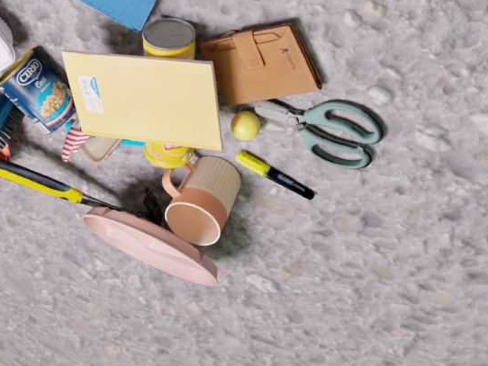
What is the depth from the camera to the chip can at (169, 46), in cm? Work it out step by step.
Edge pixels: (169, 16), (169, 169)
Actual span across the view ≈ 20.9 cm
Span in the image = 169 − 16 = 153 px
Focal length ≈ 830 px
Depth = focal length × actual span ÷ span in the image = 830 × 20.9 ÷ 153 = 113.4 cm
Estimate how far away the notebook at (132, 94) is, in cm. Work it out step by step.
Edge pixels: (71, 92), (217, 103)
Actual span across the view ≈ 19.4 cm
Span in the image = √((217 − 71)² + (103 − 92)²) = 146 px
Depth = focal length × actual span ÷ span in the image = 830 × 19.4 ÷ 146 = 110.3 cm
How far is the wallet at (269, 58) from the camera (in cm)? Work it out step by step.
Edge pixels: (200, 45), (321, 87)
Actual span across the view ≈ 16.3 cm
Span in the image = √((321 − 200)² + (87 − 45)²) = 128 px
Depth = focal length × actual span ÷ span in the image = 830 × 16.3 ÷ 128 = 105.7 cm
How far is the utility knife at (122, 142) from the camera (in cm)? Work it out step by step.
Edge pixels: (64, 124), (144, 144)
Actual span across the view ≈ 12.6 cm
Span in the image = √((144 − 64)² + (144 − 124)²) = 82 px
Depth = focal length × actual span ÷ span in the image = 830 × 12.6 ÷ 82 = 127.5 cm
